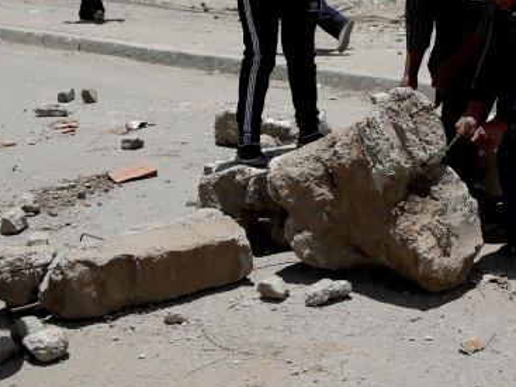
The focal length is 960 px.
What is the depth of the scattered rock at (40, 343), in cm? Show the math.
Endpoints: (12, 336), (68, 336)
Physical span ≈ 18.4 cm
Span in pixels = 68 - 12 = 56 px
Distance = focal length · physical span / span in pixels = 960 · 18.4 / 56 = 315.4 cm
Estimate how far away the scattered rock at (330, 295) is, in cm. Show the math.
Endpoints: (304, 297), (351, 287)
Physical span ≈ 17.7 cm
Span in pixels = √((351 - 304)² + (297 - 287)²) = 48 px
Distance = focal length · physical span / span in pixels = 960 · 17.7 / 48 = 354.0 cm
